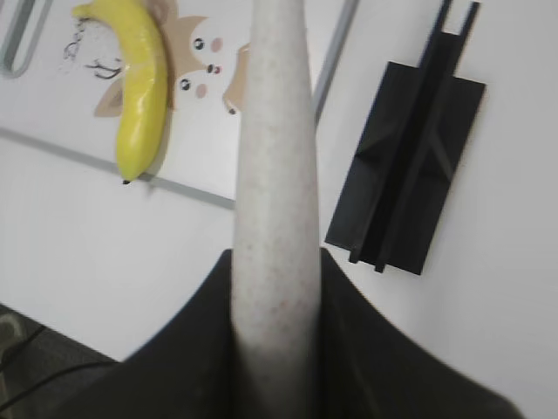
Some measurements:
Prompt: If you measured from the camera, would pixel (204, 219) or pixel (23, 349) be closer?
A) pixel (204, 219) B) pixel (23, 349)
Response: A) pixel (204, 219)

Prompt: Which is the closer of the two, pixel (321, 92) or pixel (3, 266)?
A) pixel (3, 266) B) pixel (321, 92)
Response: B) pixel (321, 92)

Prompt: Can you tell how far pixel (80, 31) is from the camera?
A) 91 cm B) 42 cm C) 9 cm D) 19 cm
Response: B) 42 cm

Prompt: From where this photo was taken, how far away is pixel (380, 381)?
A) 6 cm B) 10 cm
Response: A) 6 cm

Prompt: Tell me how far into the scene pixel (17, 108) sits, measured from the camera.
A) 11 cm B) 22 cm C) 6 cm D) 43 cm
Response: D) 43 cm

